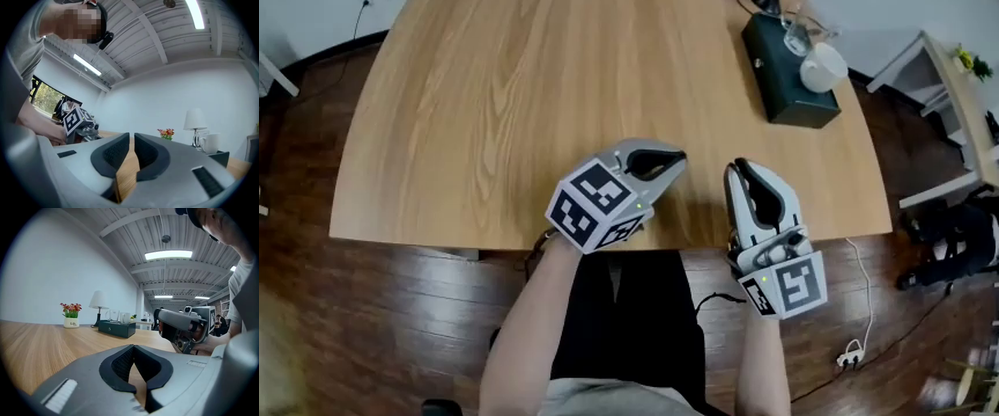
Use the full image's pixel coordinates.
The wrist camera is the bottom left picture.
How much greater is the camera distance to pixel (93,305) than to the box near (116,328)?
6.3in
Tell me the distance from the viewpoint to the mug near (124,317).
15.4in
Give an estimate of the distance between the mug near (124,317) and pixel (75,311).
15.0in
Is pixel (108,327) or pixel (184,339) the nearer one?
pixel (184,339)
